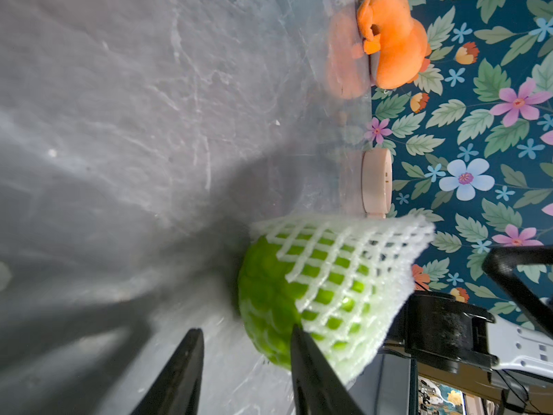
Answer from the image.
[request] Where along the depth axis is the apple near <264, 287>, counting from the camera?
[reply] 0.111 m.
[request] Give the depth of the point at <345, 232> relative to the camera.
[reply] 0.124 m.
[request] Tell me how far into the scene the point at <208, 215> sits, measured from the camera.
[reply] 0.123 m.
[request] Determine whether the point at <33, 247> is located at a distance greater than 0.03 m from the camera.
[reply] Yes.
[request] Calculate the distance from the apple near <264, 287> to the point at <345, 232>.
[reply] 0.049 m.
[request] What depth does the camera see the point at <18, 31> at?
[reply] 0.059 m.
